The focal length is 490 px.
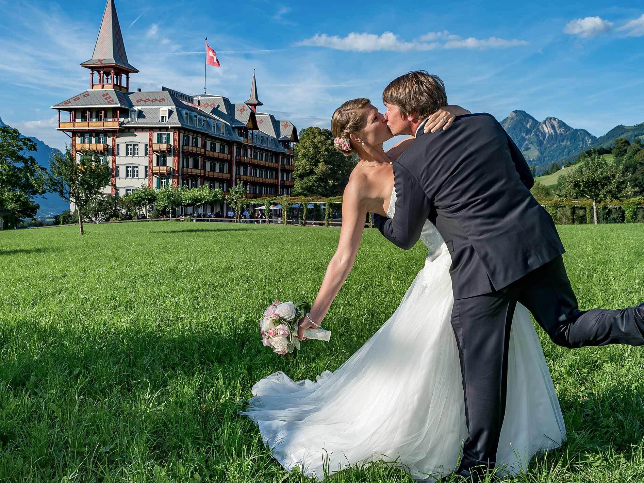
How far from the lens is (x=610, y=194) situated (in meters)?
42.0

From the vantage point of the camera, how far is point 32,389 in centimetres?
365

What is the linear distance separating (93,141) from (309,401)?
68797mm

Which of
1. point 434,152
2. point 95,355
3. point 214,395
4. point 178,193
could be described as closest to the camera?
point 434,152

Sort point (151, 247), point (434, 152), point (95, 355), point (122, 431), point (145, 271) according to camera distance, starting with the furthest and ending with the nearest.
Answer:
point (151, 247) → point (145, 271) → point (95, 355) → point (122, 431) → point (434, 152)

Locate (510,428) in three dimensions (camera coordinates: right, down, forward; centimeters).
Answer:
(107, 106, 283)

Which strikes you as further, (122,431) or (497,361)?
(122,431)

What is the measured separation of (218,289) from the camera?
8.50 meters

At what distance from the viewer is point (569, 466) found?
294 centimetres

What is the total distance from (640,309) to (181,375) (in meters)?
3.16

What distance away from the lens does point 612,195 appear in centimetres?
4242

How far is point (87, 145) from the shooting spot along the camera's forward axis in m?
63.0

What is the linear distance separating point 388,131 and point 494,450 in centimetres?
186

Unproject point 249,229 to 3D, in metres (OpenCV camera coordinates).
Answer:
(-5.31, -0.91, 35.69)

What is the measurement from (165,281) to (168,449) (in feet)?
22.5

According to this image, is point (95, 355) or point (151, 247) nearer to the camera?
point (95, 355)

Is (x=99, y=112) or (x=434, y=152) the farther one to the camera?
(x=99, y=112)

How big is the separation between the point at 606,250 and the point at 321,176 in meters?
54.5

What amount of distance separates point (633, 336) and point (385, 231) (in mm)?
1264

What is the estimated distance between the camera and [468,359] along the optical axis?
8.36 feet

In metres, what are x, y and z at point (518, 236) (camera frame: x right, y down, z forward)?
(0.95, -0.03, 2.43)

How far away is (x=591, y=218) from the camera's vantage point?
42489 mm

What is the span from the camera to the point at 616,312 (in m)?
2.47
